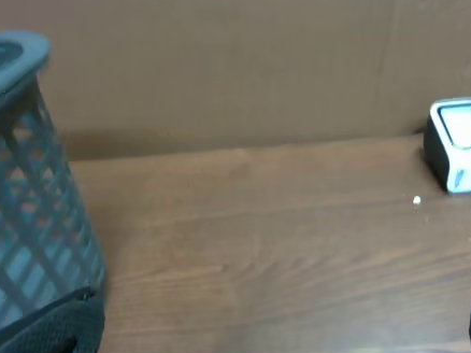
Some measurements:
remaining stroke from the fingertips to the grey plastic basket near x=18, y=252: 12 cm
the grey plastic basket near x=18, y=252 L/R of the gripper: left
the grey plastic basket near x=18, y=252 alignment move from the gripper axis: 18 cm to the left, 8 cm down
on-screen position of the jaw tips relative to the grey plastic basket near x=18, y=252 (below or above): below
